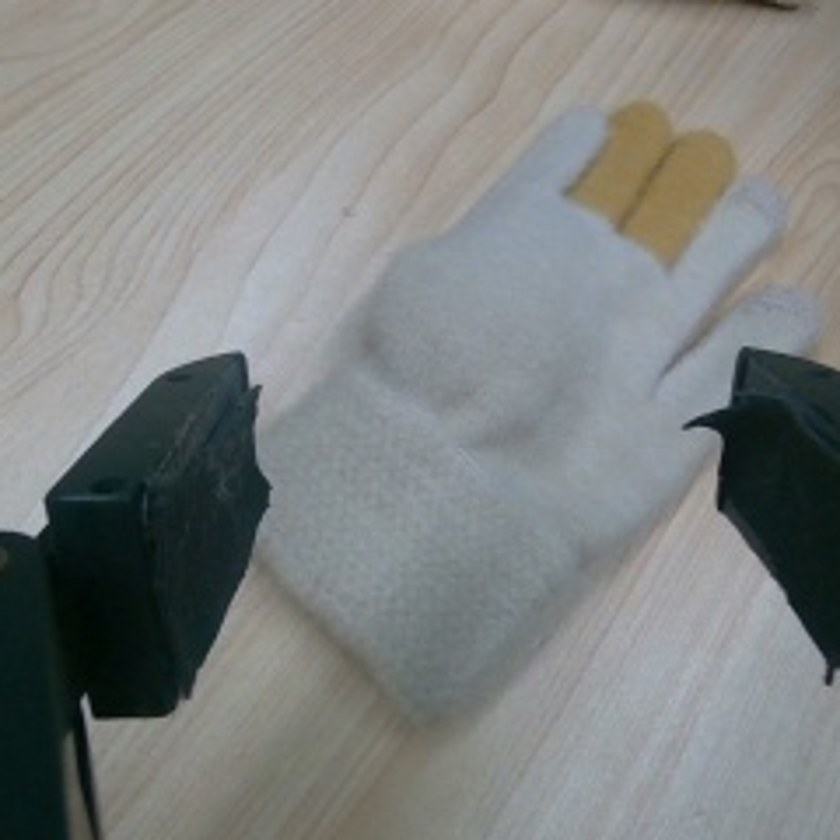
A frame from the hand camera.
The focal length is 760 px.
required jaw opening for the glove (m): 0.092
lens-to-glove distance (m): 0.180
